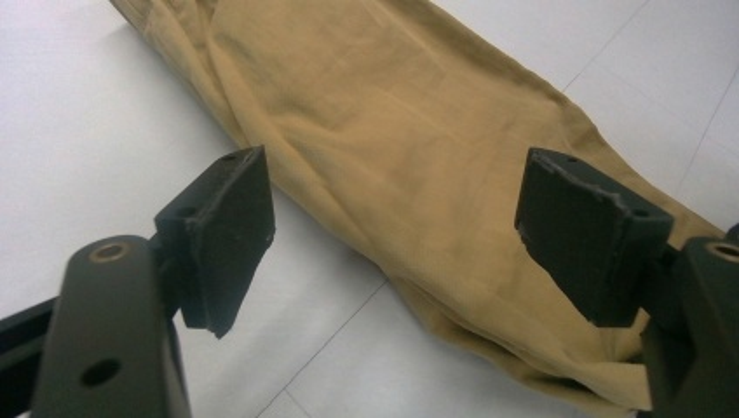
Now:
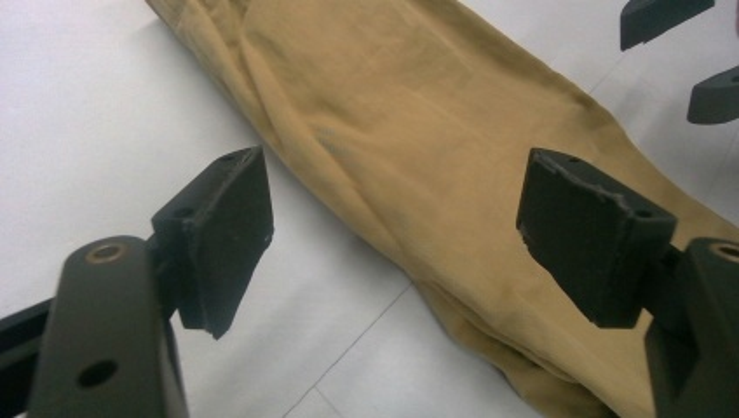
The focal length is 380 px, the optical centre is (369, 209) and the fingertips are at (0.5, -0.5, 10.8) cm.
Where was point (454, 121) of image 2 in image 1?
[425, 119]
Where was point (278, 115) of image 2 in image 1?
[247, 117]
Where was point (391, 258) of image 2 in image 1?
[364, 255]
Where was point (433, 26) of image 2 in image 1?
[405, 26]
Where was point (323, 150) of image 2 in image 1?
[292, 150]
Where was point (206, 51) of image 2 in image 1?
[173, 54]
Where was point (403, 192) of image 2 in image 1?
[373, 191]
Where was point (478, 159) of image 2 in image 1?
[449, 156]
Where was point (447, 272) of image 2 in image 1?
[419, 267]
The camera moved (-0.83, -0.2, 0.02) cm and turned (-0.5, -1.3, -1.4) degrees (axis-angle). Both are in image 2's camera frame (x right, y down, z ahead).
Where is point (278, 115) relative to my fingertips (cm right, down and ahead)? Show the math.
Same point in image 1: (247, 117)
Lens distortion: small
With the camera's turn undone = (247, 117) rotated by (0.5, 1.3, 1.4) degrees = (258, 111)
Parallax in x = 258 − 278 = -20 px
Pixels from centre = 258 − 369 = -111 px
Depth = (focal length × move right − pixels from centre × move ahead) ÷ parallax = (380 × (-0.83) − (-111) × 0.02) ÷ (-20) = (-315.4 − (-2.22)) ÷ (-20) = -313.18 ÷ (-20) = 15.7 cm
Right of the camera = (x − centre x) × depth ÷ focal length = (278 − 369) × 15.7 ÷ 380 = -3.8 cm
Down from the camera = (y − centre y) × depth ÷ focal length = (115 − 209) × 15.7 ÷ 380 = -3.9 cm
From the fingertips = (right, down, depth) − fingertips = (-3.8, -3.9, 15.7) − (0.5, -0.5, 10.8) = (-4.3, -3.4, 4.9) cm
Would the fingertips close on that exact spot? no
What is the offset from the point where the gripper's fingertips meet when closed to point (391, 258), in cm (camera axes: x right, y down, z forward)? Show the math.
Same point in image 1: (364, 255)
Lens distortion: small
With the camera's turn undone = (364, 255) rotated by (0.5, 1.3, 1.4) degrees = (372, 252)
Parallax in x = 372 − 391 = -19 px
Pixels from centre = 372 − 369 = 3 px
Depth = (focal length × move right − pixels from centre × move ahead) ÷ parallax = (380 × (-0.83) − 3 × 0.02) ÷ (-19) = (-315.4 − 0.06) ÷ (-19) = -315.46 ÷ (-19) = 16.6 cm
Right of the camera = (x − centre x) × depth ÷ focal length = (391 − 369) × 16.6 ÷ 380 = 1.0 cm
Down from the camera = (y − centre y) × depth ÷ focal length = (258 − 209) × 16.6 ÷ 380 = 2.1 cm
From the fingertips = (right, down, depth) − fingertips = (1.0, 2.1, 16.6) − (0.5, -0.5, 10.8) = (0.5, 2.6, 5.8) cm
Would the fingertips close on that exact spot? no
